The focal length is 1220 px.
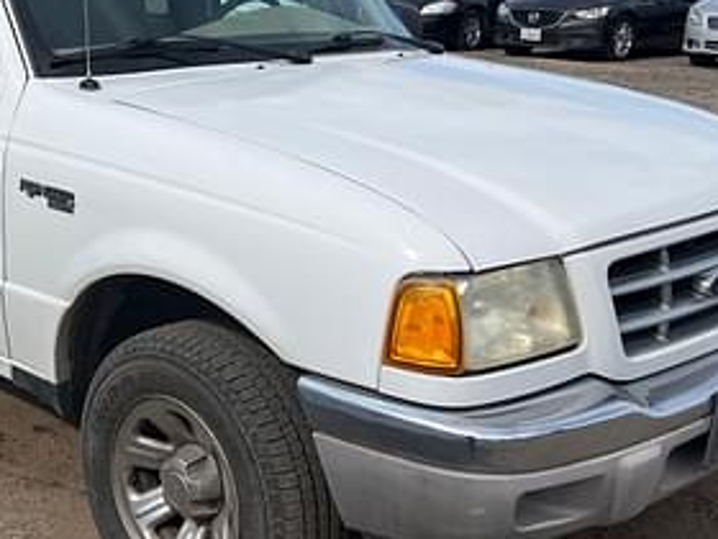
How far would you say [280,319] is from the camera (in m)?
2.73

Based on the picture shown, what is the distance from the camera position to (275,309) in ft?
8.97

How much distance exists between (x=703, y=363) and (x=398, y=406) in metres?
0.85

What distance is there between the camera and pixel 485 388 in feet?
8.48

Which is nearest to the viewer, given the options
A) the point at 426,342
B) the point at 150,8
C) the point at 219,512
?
the point at 426,342

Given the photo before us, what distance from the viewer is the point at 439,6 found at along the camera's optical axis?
17527 millimetres

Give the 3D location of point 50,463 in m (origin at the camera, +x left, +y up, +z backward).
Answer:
(1.05, -0.66, -4.08)

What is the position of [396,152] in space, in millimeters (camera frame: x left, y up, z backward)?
(-85, 277, -2914)

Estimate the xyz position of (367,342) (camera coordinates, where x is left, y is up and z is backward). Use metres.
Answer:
(-0.02, -0.15, -2.60)

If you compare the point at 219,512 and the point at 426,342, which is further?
the point at 219,512

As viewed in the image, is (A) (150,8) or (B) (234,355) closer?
(B) (234,355)

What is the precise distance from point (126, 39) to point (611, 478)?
1.86m

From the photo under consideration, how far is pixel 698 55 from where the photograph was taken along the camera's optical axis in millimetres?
17129

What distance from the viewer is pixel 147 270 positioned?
297 centimetres

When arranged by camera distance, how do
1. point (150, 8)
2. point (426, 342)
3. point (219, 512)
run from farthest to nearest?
point (150, 8) → point (219, 512) → point (426, 342)

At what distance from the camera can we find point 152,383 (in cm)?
300

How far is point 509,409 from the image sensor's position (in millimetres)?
2610

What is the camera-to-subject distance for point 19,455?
4.12 meters

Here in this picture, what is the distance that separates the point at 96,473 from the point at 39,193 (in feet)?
2.53

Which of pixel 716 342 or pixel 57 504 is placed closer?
pixel 716 342

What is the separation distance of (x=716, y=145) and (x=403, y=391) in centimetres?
136

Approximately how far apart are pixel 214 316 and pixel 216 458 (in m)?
0.35

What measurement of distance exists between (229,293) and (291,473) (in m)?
0.43
